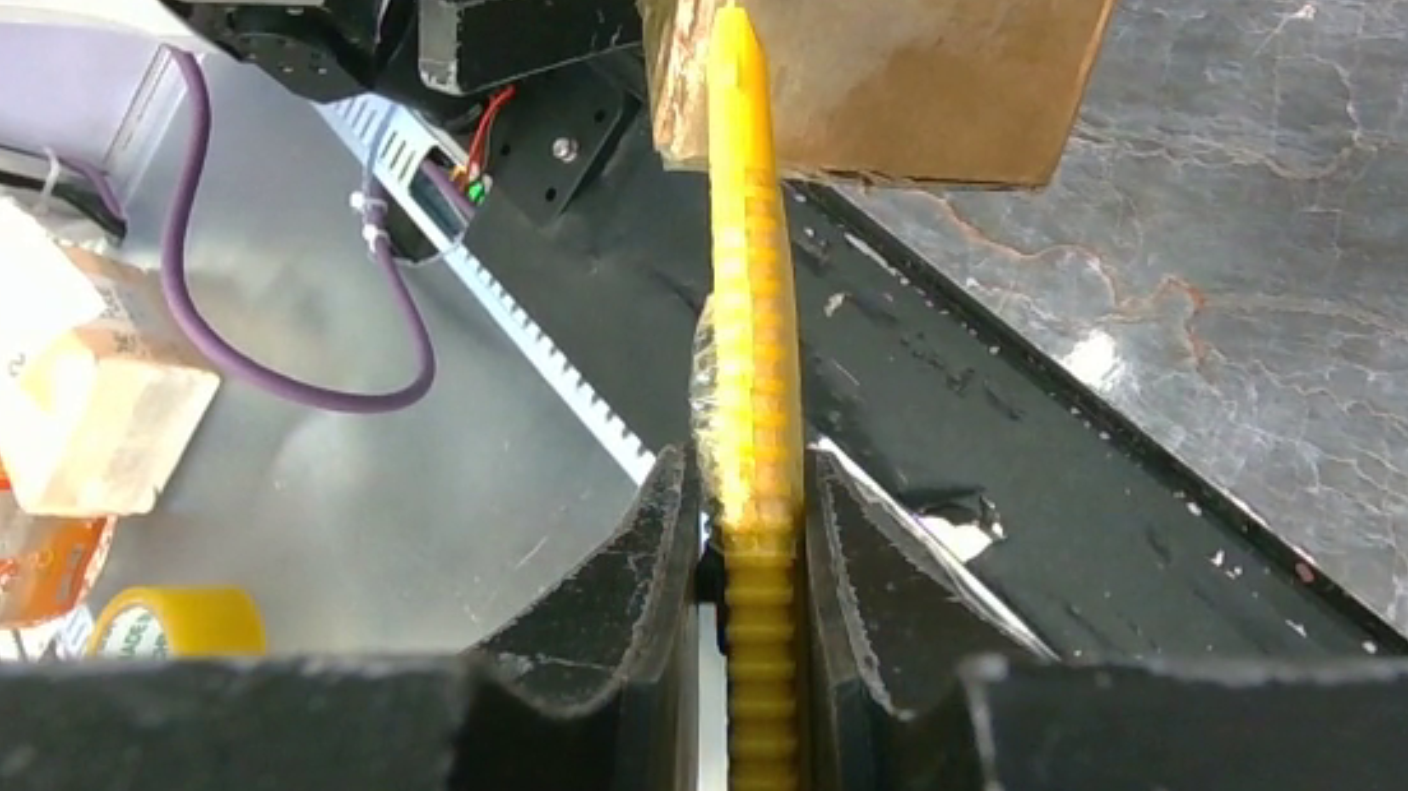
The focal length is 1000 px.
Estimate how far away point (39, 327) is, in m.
0.510
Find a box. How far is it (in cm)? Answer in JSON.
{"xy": [93, 391], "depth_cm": 50.9}
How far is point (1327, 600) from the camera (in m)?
0.262
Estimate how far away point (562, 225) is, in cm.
43.0
